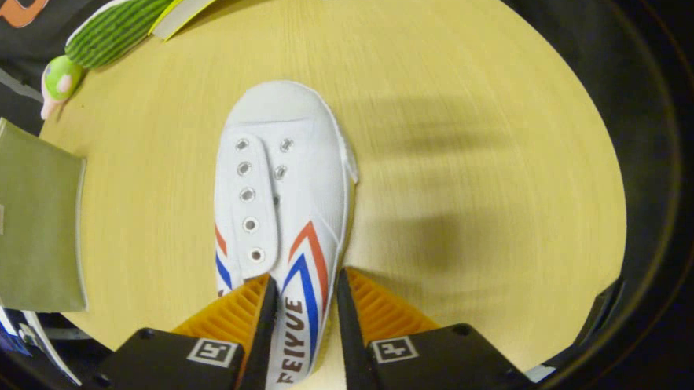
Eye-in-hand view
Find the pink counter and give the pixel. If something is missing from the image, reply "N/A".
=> N/A
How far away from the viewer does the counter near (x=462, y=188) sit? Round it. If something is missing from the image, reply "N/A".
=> About 6 inches.
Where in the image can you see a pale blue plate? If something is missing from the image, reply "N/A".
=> N/A
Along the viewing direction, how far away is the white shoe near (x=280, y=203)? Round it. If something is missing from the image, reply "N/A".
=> About 5 inches.
